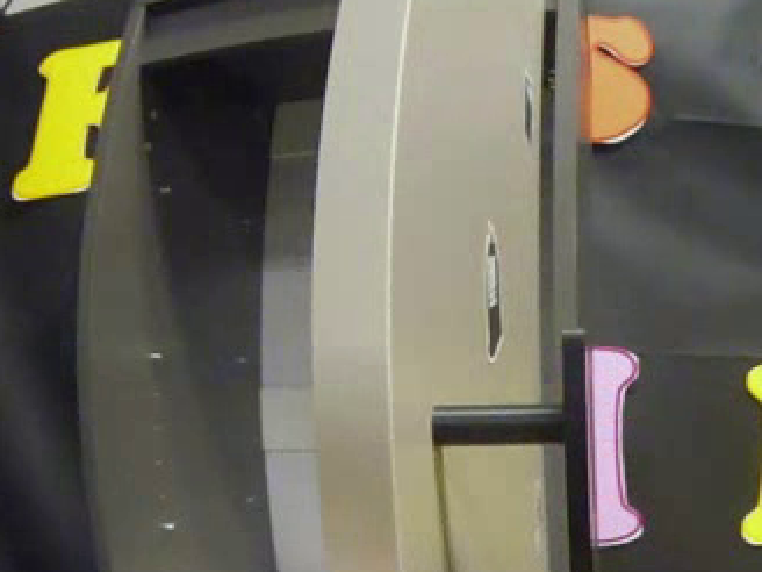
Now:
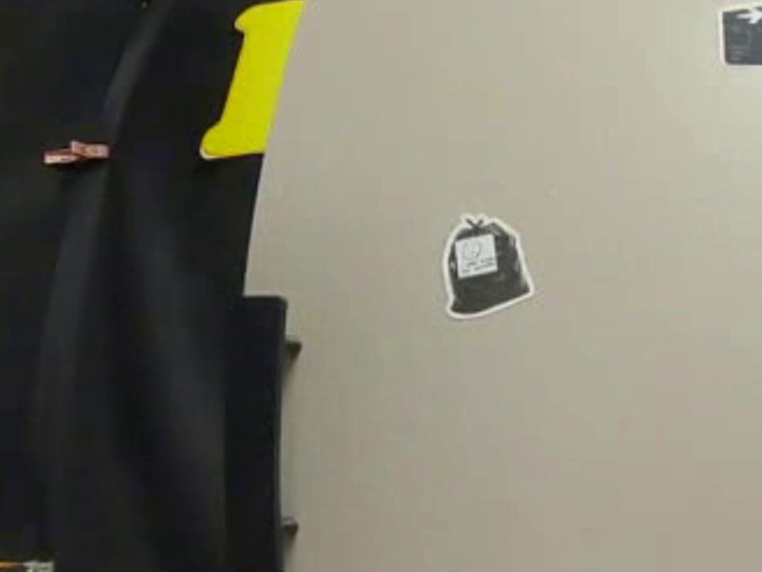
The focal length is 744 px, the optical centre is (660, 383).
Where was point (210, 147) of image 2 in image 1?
[21, 190]
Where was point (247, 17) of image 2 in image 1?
[51, 62]
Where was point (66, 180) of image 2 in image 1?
out of view
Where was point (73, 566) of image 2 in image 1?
out of view
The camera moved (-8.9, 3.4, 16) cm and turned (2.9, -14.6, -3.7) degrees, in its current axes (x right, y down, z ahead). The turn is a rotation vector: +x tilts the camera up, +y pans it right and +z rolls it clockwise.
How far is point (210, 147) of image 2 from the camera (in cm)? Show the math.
Same point in image 1: (21, 190)
Lens distortion: too large to triangulate
Estimated depth: about 89.5 cm
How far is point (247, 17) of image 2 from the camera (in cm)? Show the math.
Same point in image 1: (51, 62)
Lens distortion: too large to triangulate
Estimated depth: about 92.0 cm
